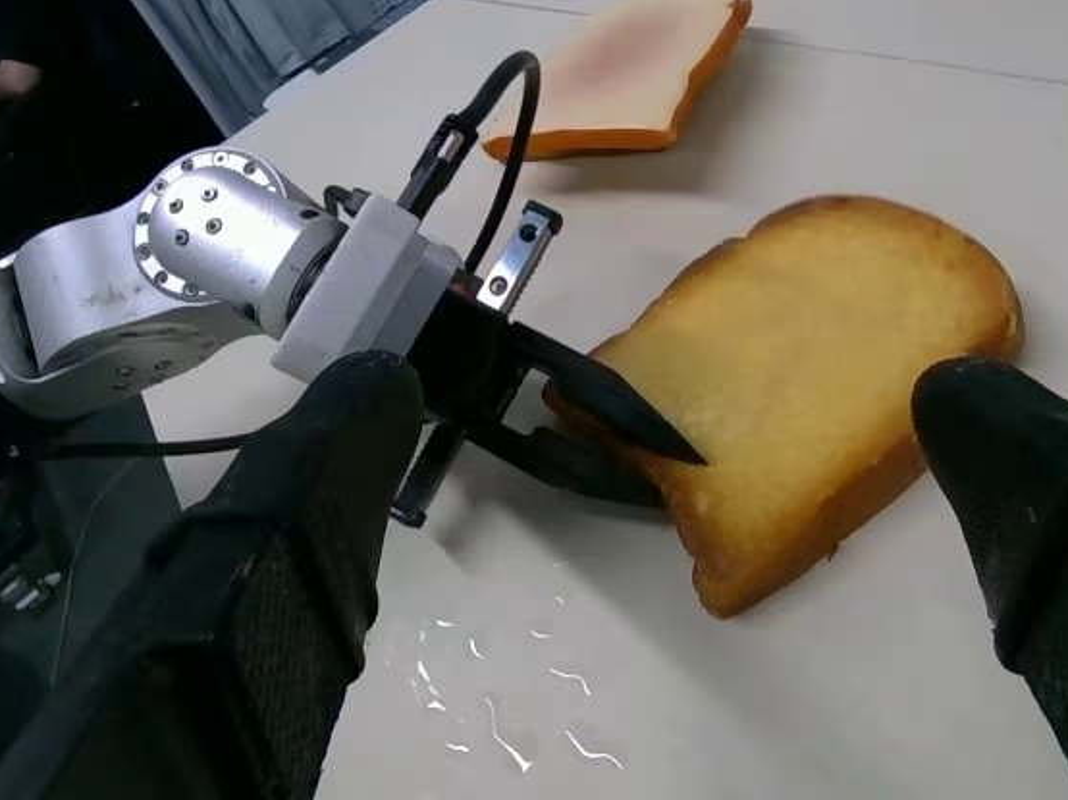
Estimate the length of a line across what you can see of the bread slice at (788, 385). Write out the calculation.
Actual size ≈ 12.9 cm
Endpoints: (664, 492), (962, 236)
Apparent size = √((962 - 664)² + (492 - 236)²) = 393 px
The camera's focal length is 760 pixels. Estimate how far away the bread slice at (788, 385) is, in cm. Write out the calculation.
Distance from the camera = focal length · actual size / apparent size = 760 · 12.9 / 393 = 24.9 cm
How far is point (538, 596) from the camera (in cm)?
23.7
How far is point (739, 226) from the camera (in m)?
0.323
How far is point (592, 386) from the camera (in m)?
0.236
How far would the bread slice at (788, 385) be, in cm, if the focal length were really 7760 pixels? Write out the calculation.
Distance from the camera = focal length · actual size / apparent size = 7760 · 12.9 / 393 = 254.7 cm
